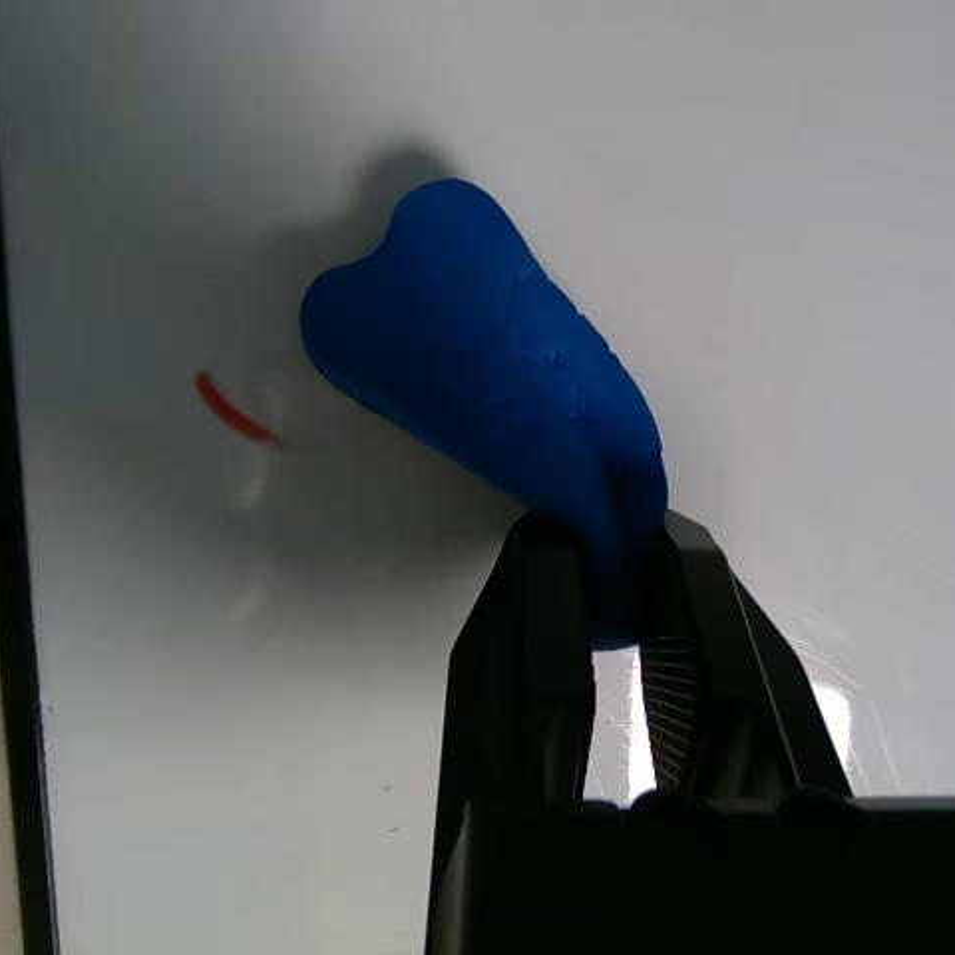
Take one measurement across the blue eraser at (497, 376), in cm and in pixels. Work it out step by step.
Actual size ~ 6.0 cm
Edge pixels: (374, 253), (655, 534)
Size in pixels = sqrt((655 - 374)**2 + (534 - 253)**2) = 397 px
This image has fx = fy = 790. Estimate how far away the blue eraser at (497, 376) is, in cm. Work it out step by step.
Depth = focal length * actual size / size in pixels = 790 * 6.0 / 397 = 11.9 cm
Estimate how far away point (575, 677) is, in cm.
8.6
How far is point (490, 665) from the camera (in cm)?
9.2
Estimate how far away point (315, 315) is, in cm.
12.1
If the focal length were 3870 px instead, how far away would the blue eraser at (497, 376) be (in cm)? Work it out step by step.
Depth = focal length * actual size / size in pixels = 3870 * 6.0 / 397 = 58.5 cm
